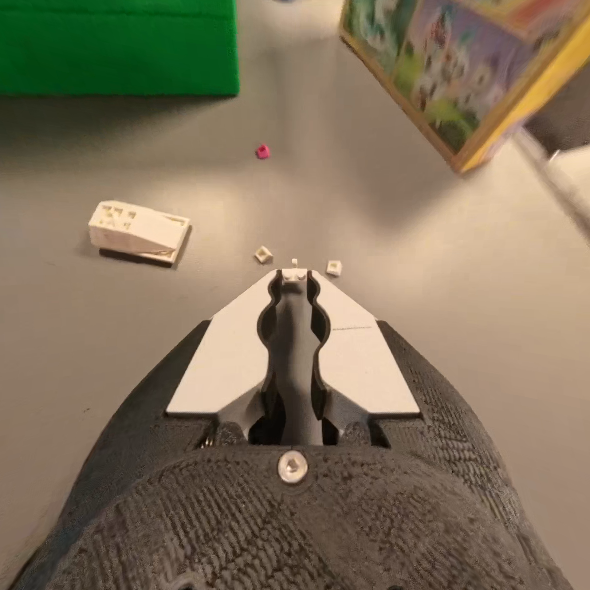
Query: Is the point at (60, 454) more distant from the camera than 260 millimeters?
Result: no
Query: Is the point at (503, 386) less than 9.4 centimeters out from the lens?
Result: no
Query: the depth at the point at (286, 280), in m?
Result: The camera is 0.154 meters from the point at (286, 280).
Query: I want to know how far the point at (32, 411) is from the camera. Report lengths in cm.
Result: That's 12.3 centimeters.
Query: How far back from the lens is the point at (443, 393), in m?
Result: I'd say 0.068 meters.
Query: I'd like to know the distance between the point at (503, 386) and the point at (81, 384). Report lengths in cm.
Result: Straight line: 24.1 centimeters.
